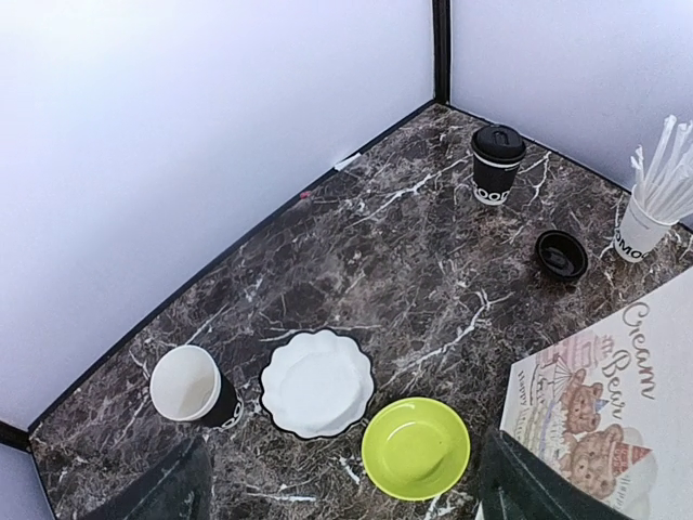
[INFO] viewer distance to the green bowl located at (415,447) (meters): 0.379
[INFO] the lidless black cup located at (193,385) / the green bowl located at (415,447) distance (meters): 0.266
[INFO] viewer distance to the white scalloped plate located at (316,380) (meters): 0.449
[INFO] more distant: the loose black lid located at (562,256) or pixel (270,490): loose black lid located at (562,256)
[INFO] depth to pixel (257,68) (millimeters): 498
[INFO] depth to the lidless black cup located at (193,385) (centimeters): 39.7
